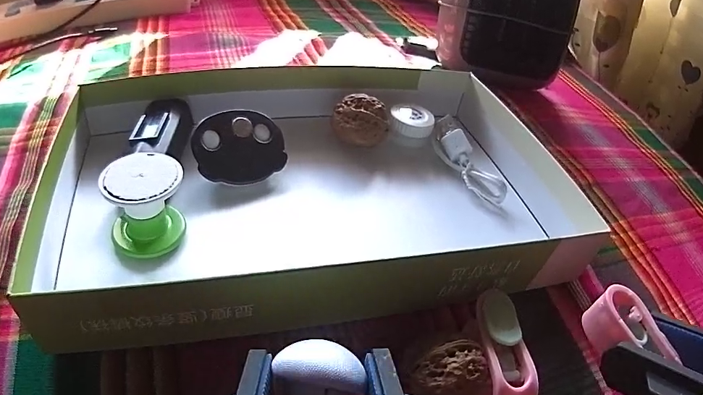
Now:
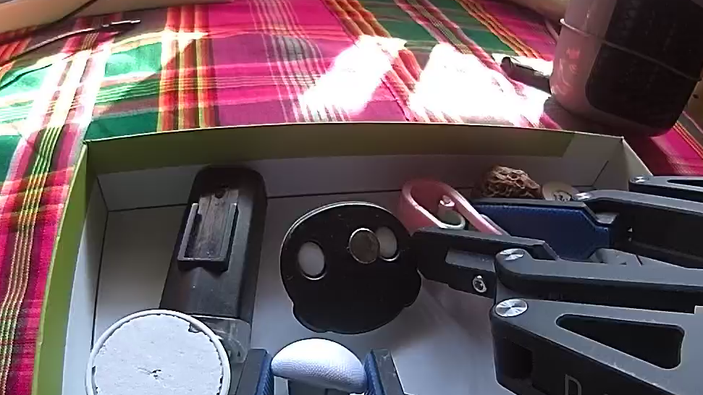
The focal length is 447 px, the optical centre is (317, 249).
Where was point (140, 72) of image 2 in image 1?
[115, 61]
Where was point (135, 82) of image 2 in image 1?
[111, 67]
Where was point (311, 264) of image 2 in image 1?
[210, 141]
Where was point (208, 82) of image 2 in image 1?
[164, 65]
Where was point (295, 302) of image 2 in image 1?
[199, 162]
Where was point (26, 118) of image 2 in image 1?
[33, 91]
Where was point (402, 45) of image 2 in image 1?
[316, 35]
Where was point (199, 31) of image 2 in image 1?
[161, 33]
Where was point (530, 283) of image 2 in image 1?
moved
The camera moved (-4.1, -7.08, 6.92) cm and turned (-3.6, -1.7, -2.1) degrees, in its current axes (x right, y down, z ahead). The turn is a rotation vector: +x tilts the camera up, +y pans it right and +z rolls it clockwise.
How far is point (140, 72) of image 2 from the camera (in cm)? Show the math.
Same point in image 1: (115, 61)
Lens distortion: too large to triangulate
Estimated depth ≈ 22.6 cm
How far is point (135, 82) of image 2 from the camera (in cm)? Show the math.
Same point in image 1: (111, 67)
Lens distortion: too large to triangulate
Estimated depth ≈ 22.0 cm
